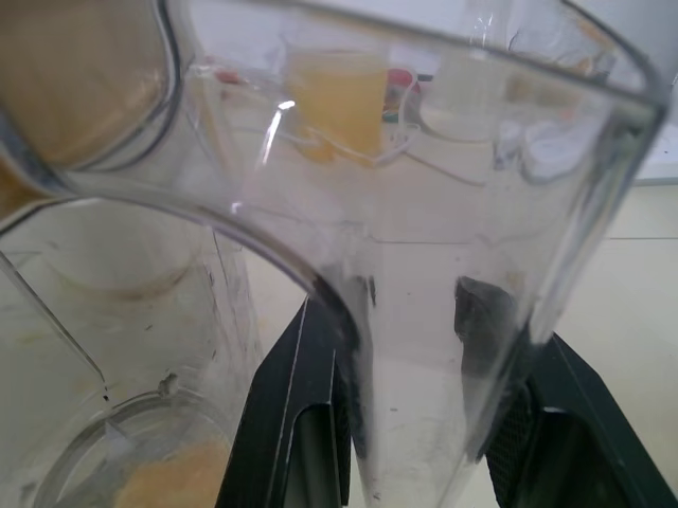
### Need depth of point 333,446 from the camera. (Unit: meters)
Approximately 0.062 meters

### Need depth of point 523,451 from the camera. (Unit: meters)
Approximately 0.063 meters

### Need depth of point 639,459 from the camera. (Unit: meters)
Approximately 0.062 meters

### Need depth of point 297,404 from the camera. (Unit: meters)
Approximately 0.061 meters

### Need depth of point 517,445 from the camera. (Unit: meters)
Approximately 0.064 meters

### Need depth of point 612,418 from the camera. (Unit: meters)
Approximately 0.066 meters

